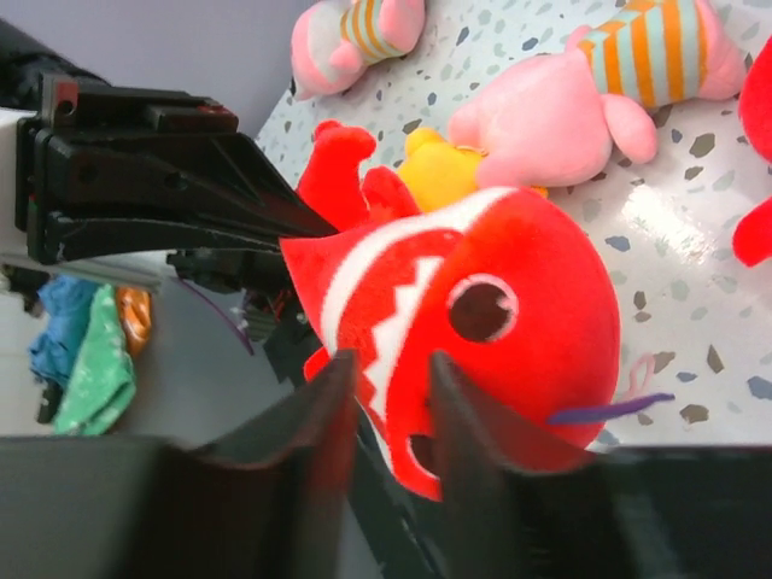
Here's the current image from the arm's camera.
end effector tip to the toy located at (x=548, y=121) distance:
0.259 m
